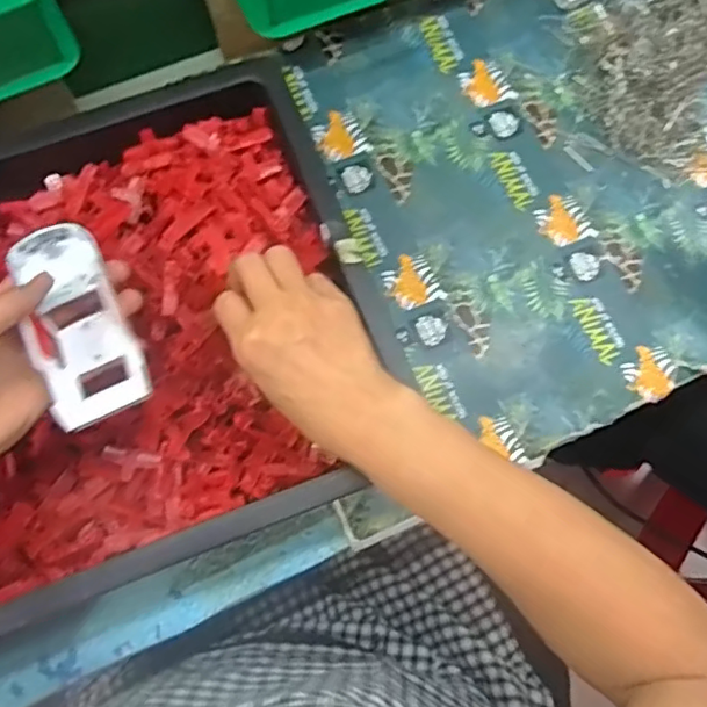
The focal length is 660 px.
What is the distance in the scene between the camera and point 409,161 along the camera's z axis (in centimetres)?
56.9

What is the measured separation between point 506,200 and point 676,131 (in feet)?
0.545

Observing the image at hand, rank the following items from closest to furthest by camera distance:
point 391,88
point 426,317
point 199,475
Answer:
point 199,475, point 426,317, point 391,88

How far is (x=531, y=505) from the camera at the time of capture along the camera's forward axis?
0.366 metres

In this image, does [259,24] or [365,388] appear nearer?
[365,388]

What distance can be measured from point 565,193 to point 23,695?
559 millimetres

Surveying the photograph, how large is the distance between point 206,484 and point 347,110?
1.116 feet

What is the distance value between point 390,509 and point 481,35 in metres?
0.432

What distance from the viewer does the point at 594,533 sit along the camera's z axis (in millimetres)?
365

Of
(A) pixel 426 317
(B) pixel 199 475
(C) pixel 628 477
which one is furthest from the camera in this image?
(C) pixel 628 477

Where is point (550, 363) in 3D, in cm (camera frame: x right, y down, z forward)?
(15.7, 0.8, 52.4)

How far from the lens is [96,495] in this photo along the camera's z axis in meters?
0.469

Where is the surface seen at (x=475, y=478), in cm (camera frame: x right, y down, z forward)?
(6.8, 7.0, 37.0)

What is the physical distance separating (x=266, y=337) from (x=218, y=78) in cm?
22.2

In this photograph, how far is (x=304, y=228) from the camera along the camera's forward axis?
18.86 inches

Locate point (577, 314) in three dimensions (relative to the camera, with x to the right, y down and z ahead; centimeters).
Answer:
(18.2, -3.2, 53.5)

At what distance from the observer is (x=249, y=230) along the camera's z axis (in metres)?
0.464

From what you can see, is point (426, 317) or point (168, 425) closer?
point (168, 425)

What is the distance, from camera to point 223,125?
1.616 ft

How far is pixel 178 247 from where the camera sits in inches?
18.65

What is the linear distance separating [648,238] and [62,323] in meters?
0.460

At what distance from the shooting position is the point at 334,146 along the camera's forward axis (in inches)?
22.53
